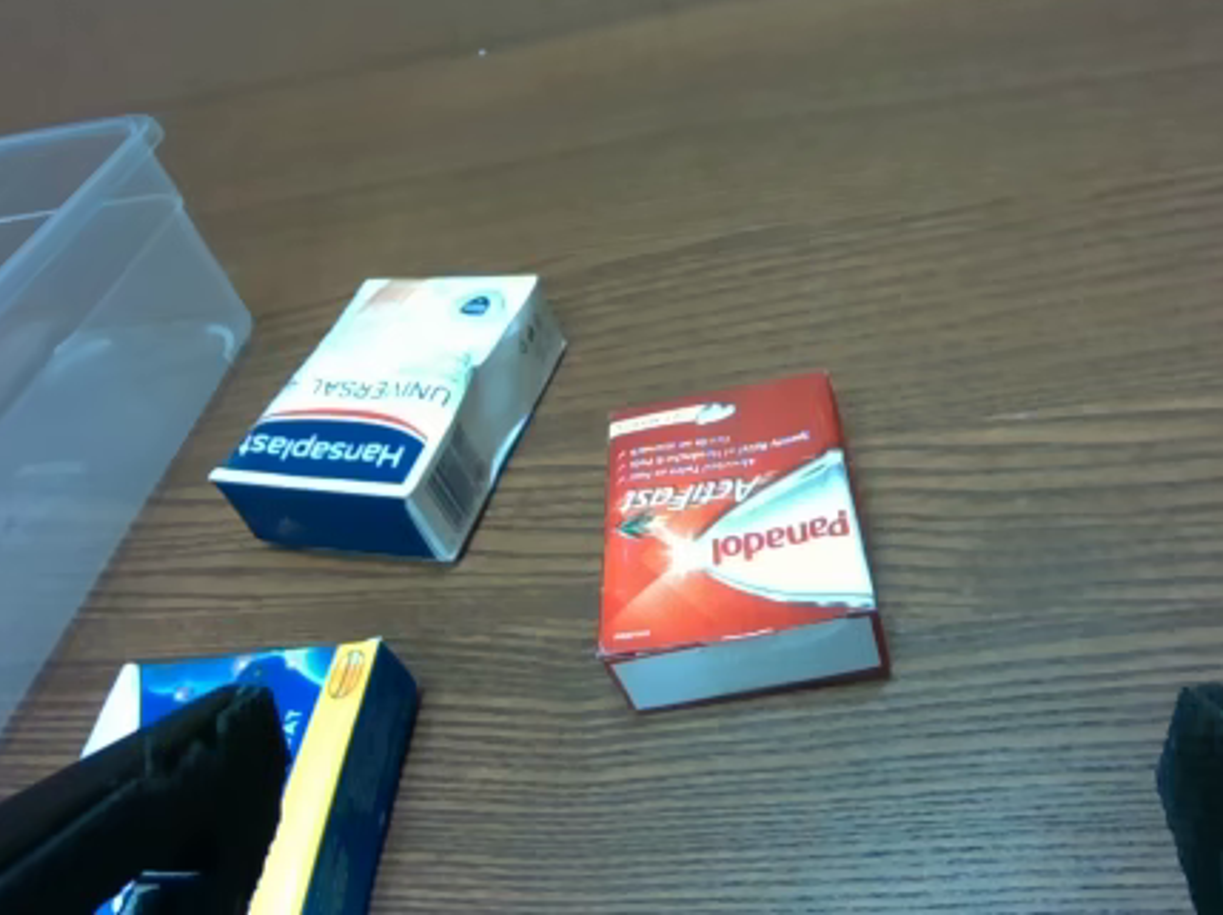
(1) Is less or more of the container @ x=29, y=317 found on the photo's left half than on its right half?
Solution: more
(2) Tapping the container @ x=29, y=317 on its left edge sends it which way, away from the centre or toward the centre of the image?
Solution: toward the centre
